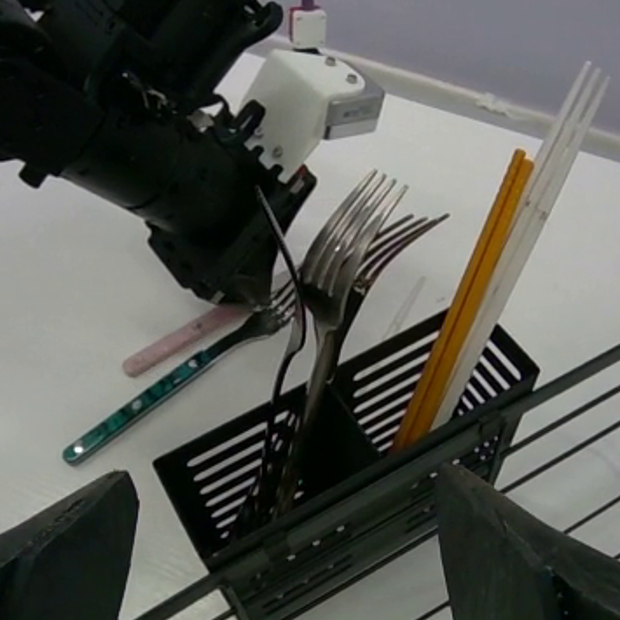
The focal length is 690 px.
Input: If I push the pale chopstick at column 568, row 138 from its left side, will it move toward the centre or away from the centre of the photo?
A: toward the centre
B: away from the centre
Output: B
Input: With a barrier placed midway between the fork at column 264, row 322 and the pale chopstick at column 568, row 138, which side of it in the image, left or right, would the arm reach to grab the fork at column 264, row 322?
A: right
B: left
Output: B
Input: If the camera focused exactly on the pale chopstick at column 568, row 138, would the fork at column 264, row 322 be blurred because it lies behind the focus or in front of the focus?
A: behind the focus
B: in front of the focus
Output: A
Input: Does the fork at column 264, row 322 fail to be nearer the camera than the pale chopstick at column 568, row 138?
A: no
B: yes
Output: B
